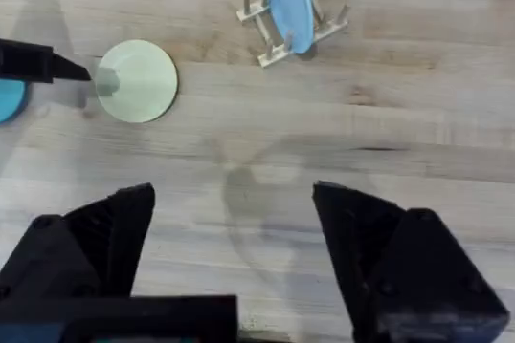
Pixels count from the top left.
> Width of the cream-yellow plate at (x=136, y=76) greater than 10 inches? Return a boolean.
False
